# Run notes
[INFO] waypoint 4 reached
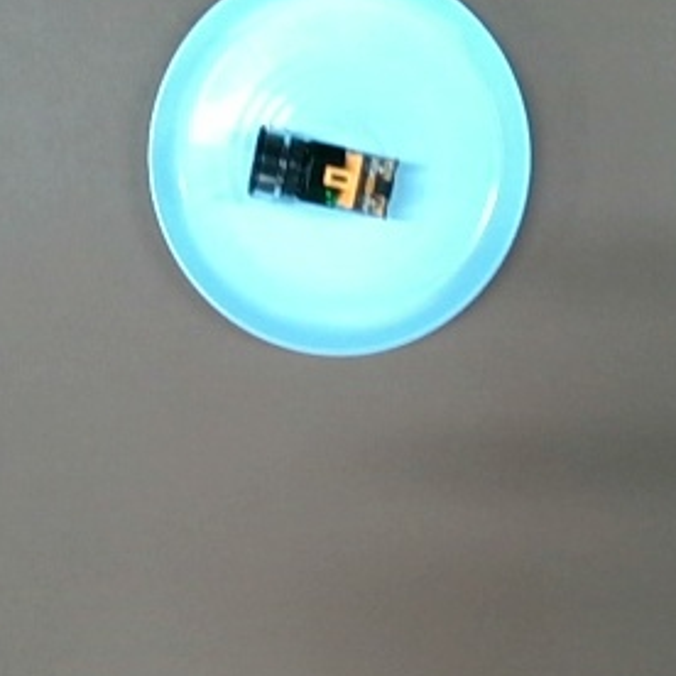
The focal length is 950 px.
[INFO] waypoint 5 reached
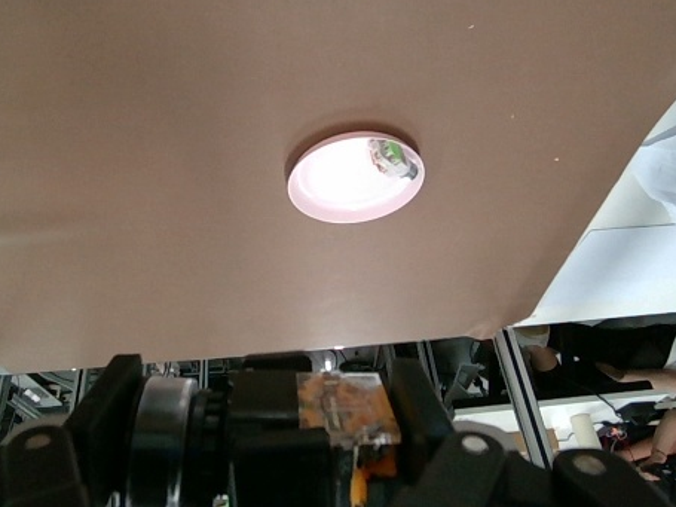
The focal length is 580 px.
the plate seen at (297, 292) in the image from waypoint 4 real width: 19 centimetres.
